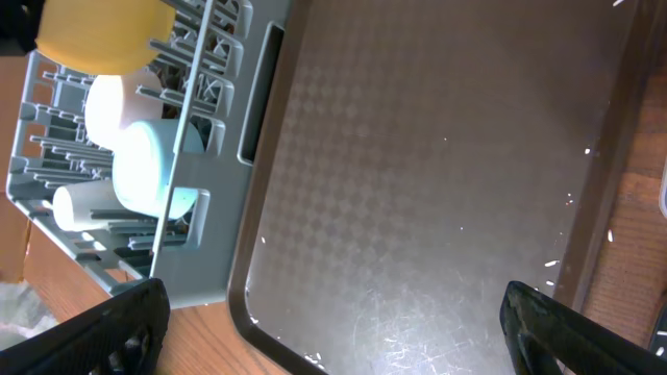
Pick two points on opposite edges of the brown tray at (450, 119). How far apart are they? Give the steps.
True span ~ 30.9 cm
Edges: (251, 186), (616, 186)
Apparent span = 616 - 251 = 365 px
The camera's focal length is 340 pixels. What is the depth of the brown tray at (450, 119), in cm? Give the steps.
Depth = focal length * true span / apparent span = 340 * 30.9 / 365 = 28.8 cm
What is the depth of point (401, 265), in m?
0.280
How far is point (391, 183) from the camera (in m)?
0.290
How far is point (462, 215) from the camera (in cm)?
25.6
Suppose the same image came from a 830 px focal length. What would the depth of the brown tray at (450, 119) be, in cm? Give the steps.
Depth = focal length * true span / apparent span = 830 * 30.9 / 365 = 70.3 cm
